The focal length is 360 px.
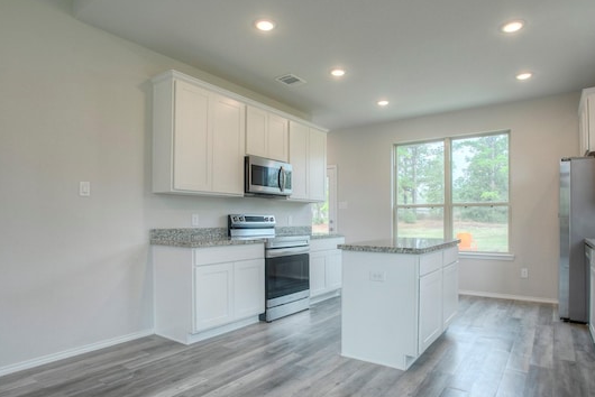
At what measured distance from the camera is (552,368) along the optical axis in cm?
243

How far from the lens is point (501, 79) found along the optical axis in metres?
3.95

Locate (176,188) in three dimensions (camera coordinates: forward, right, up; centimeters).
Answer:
(329, -106, 8)

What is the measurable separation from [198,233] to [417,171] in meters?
3.53

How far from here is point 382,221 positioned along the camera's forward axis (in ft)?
19.1

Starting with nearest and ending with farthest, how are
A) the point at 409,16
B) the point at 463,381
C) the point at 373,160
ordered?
the point at 463,381 < the point at 409,16 < the point at 373,160

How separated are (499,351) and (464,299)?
1.90 meters

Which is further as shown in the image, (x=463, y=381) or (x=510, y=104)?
(x=510, y=104)

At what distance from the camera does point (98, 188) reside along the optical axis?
3084 millimetres

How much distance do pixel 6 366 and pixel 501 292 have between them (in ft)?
17.1

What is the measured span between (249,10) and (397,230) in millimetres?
4061

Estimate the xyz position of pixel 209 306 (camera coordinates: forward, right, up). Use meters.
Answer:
(3.19, -0.76, -0.95)

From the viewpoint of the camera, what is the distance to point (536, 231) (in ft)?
14.8

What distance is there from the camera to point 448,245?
3.08 metres

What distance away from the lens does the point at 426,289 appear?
8.58 ft

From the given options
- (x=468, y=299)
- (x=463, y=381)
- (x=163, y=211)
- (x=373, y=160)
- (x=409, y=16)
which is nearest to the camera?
(x=463, y=381)

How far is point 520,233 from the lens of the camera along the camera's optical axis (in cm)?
462

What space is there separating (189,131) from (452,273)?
9.04 ft

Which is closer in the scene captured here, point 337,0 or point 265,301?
point 337,0

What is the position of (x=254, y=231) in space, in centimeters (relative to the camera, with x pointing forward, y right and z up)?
(427, -49, -39)

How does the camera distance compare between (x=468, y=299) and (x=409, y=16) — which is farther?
(x=468, y=299)

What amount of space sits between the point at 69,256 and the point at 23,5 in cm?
184

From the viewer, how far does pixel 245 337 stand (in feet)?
10.7
